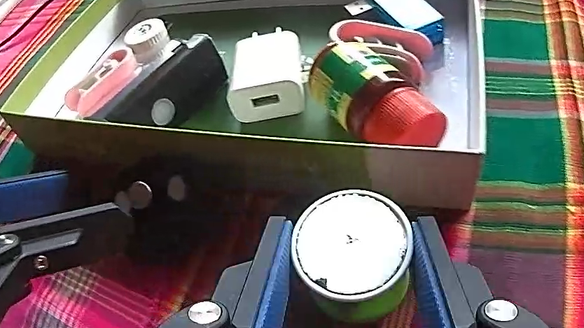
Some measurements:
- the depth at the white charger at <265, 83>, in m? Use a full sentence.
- From the viewpoint of this photo, the white charger at <265, 83> is 0.183 meters away.
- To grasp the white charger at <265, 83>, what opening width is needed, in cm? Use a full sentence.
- The width across the white charger at <265, 83> works out to 3.2 centimeters.
